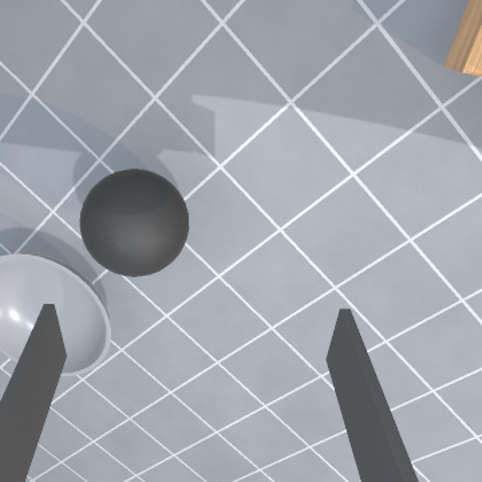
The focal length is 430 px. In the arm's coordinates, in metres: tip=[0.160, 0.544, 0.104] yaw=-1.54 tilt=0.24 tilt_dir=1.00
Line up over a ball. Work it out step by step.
Ball: at (134, 222)
Where the gripper would land: (245, 186)
Offset right in the image ≈ -0.047 m
Offset up in the image ≈ -0.004 m
Image right, in the arm's axes = (cos(yaw), sin(yaw)) = (cos(-1.54), sin(-1.54)) = (0.031, -1.000)
Image up, in the arm's axes = (-sin(yaw), cos(yaw)) = (1.000, 0.031)
Move = offset right × image right + offset up × image up = -0.047 × (0.031, -1.000) + (-0.004) × (1.000, 0.031) = (-0.005, 0.047) m
Target = tip + move = (0.160, 0.544) + (-0.005, 0.047) = (0.155, 0.591) m
Distance to move = √((-0.005)² + 0.047²) = 0.047 m
Lined up already (within 0.02 m)? 0.047 ≥ 0.02, so no
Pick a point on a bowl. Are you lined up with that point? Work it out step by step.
Bowl: at (22, 297)
Where the gripper would land: (245, 186)
Offset right in the image ≈ -0.154 m
Offset up in the image ≈ -0.096 m
Image right, in the arm's axes = (cos(yaw), sin(yaw)) = (cos(-1.54), sin(-1.54)) = (0.031, -1.000)
Image up, in the arm's axes = (-sin(yaw), cos(yaw)) = (1.000, 0.031)
Move = offset right × image right + offset up × image up = -0.154 × (0.031, -1.000) + (-0.096) × (1.000, 0.031) = (-0.101, 0.151) m
Target = tip + move = (0.160, 0.544) + (-0.101, 0.151) = (0.059, 0.695) m
Distance to move = √((-0.101)² + 0.151²) = 0.182 m
Lined up (within 0.02 m)? 0.182 ≥ 0.02, so no
